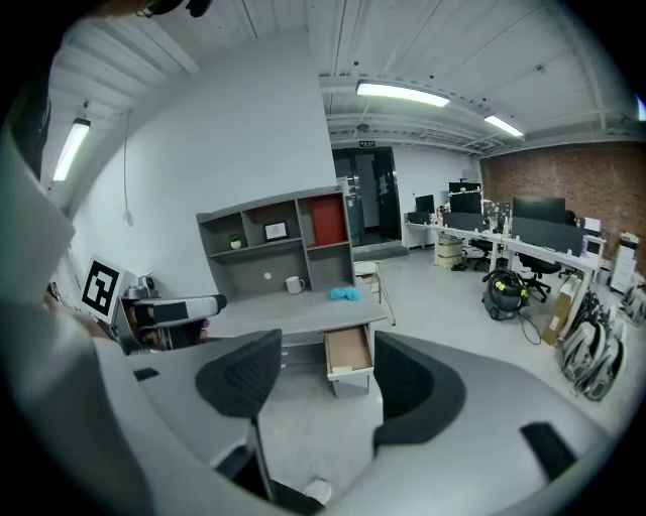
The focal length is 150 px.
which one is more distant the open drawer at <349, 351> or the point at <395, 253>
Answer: The point at <395, 253>.
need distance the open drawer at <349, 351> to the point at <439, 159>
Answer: 5.02 m.
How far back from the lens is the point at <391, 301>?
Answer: 1.87 m.
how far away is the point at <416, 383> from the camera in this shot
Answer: 0.05 m.
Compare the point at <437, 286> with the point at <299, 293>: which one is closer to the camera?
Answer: The point at <299, 293>.
